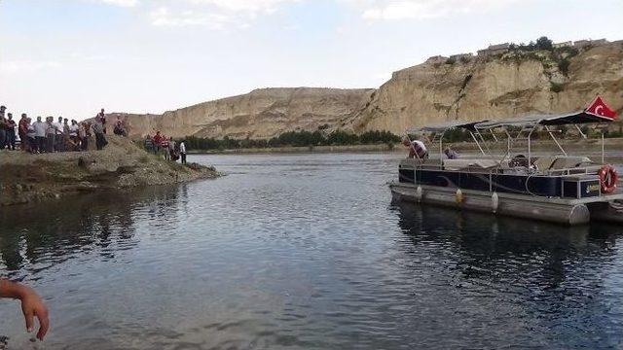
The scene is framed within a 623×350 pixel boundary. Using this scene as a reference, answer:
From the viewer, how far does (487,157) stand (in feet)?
90.6

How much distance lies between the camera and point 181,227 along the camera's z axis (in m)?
22.1

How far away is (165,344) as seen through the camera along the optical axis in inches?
389

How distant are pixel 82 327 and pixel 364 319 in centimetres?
556

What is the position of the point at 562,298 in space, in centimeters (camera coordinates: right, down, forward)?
(545, 270, 1209)

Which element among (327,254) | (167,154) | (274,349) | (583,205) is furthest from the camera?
(167,154)

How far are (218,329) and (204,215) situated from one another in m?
15.4

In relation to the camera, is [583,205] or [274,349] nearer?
[274,349]

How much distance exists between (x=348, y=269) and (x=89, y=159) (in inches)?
1135

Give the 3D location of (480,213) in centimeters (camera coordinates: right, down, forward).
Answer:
(742, 169, 2442)

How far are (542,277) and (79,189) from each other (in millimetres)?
30528

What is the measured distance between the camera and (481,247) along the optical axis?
17.6m

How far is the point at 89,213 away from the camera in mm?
26391

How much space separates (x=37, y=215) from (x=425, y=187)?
18.8 meters

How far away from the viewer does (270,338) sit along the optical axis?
10102mm

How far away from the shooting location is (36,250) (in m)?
17.8

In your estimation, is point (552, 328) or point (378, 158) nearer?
point (552, 328)

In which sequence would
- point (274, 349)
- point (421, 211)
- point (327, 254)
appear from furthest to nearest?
point (421, 211)
point (327, 254)
point (274, 349)

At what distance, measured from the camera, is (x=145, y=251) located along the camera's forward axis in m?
17.6

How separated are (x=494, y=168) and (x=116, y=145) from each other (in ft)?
102

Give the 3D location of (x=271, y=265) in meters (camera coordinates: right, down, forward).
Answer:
(-1.13, 2.55, 15.57)

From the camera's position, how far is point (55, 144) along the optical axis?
128ft
